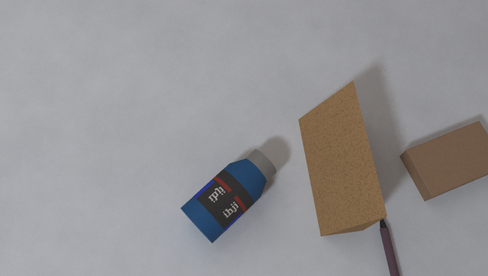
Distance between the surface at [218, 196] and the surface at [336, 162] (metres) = 0.110
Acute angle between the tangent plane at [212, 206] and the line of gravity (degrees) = 86
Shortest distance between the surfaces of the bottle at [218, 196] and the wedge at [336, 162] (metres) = 0.037
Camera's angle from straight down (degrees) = 20
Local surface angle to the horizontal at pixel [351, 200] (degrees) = 62
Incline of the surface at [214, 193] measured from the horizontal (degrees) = 17
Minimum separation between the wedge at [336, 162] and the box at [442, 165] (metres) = 0.052
